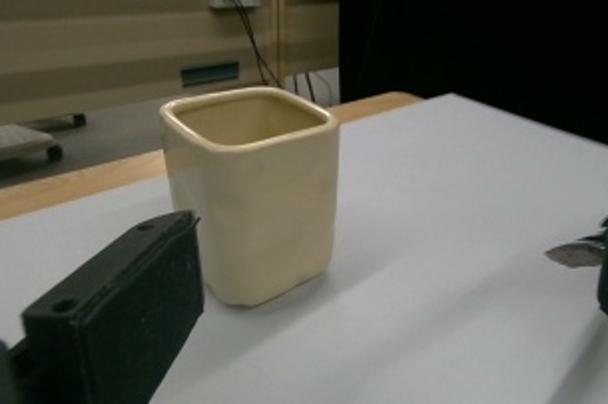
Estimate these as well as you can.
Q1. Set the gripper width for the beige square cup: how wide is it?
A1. 9.4 centimeters

